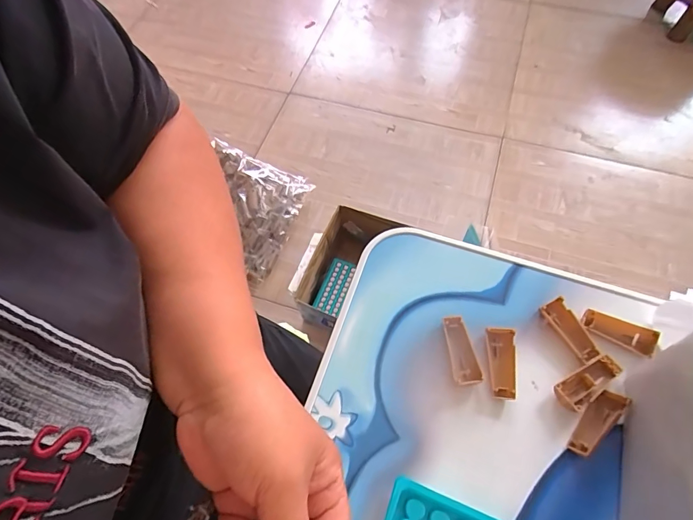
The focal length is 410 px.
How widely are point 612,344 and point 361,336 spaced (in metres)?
0.19

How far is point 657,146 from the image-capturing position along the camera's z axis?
1.08m

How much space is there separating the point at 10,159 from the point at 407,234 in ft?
0.86

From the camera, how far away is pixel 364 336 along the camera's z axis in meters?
0.31

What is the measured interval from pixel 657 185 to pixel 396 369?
1.06 meters

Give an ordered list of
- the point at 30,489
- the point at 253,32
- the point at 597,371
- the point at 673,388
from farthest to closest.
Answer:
the point at 253,32 > the point at 597,371 > the point at 673,388 > the point at 30,489

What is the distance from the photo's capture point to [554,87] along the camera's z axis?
121.4 centimetres

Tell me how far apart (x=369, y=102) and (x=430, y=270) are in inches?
36.81

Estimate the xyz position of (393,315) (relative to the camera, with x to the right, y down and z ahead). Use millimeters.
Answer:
(36, 43, 320)

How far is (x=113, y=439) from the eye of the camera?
19.4cm

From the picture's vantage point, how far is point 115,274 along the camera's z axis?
20.3cm

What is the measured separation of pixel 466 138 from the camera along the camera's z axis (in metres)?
1.09

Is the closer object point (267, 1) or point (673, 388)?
point (673, 388)

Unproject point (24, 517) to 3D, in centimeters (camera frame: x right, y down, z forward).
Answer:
(-13.1, 10.4, 16.7)

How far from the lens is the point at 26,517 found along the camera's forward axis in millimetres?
167

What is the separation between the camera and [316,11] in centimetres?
137.0

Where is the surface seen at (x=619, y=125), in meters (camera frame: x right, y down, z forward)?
(0.732, -0.361, 1.100)

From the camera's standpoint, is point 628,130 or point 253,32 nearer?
point 628,130

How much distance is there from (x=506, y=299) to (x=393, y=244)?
0.10 metres

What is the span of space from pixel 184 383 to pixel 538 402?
0.774 feet

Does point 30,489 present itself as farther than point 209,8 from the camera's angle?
No

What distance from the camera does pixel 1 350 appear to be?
0.16 metres

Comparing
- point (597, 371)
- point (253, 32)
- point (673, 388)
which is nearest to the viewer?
point (673, 388)
